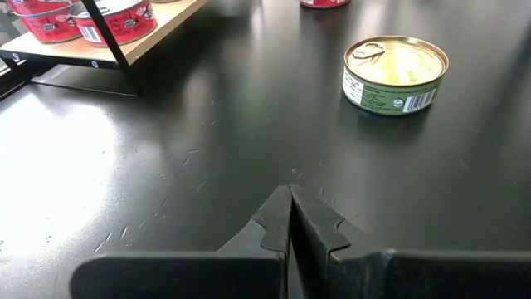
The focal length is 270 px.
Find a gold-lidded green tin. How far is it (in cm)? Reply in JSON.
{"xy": [396, 73], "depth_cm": 22.5}
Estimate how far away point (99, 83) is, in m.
0.329
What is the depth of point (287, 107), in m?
0.259
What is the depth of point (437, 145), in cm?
20.9
